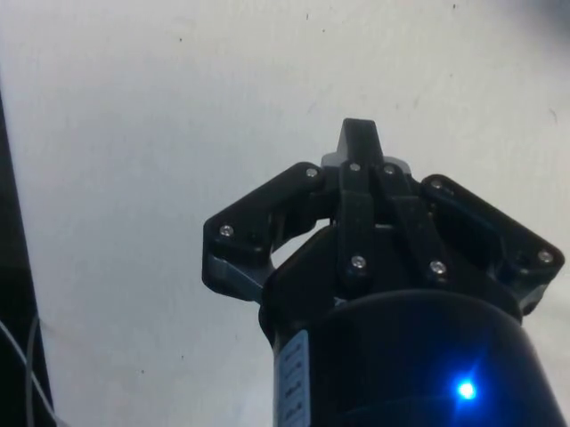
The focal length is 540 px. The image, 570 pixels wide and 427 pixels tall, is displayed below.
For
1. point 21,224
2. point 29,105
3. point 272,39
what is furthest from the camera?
point 21,224

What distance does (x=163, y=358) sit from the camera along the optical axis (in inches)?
25.98

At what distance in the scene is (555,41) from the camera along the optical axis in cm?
47.6

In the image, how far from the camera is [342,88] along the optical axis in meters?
0.502

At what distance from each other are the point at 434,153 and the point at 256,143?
0.174 metres

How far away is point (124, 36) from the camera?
1.602ft

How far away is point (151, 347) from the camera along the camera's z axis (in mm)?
653

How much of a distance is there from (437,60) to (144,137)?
28.4 centimetres

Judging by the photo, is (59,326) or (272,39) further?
(59,326)

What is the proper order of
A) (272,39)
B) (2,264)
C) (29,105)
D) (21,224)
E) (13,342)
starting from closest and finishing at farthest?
(272,39), (29,105), (21,224), (2,264), (13,342)

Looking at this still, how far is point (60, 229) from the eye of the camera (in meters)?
0.582

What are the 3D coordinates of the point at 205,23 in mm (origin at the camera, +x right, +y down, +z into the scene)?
(-72, -176, 480)

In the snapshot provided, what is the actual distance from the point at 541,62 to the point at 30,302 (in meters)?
0.591

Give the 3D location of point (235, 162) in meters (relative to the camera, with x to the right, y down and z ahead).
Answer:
(-0.051, -0.061, 0.539)

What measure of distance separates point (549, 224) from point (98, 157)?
0.462 meters

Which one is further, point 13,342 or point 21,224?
point 13,342

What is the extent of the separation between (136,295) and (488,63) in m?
0.437

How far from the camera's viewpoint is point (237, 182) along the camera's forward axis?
21.64 inches

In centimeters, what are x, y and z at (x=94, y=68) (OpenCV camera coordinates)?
(-17.6, -14.2, 50.2)

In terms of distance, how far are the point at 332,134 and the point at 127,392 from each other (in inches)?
16.57

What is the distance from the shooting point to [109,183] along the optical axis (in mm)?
555

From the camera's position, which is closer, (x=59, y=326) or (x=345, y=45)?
(x=345, y=45)

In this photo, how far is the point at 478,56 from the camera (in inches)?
19.08
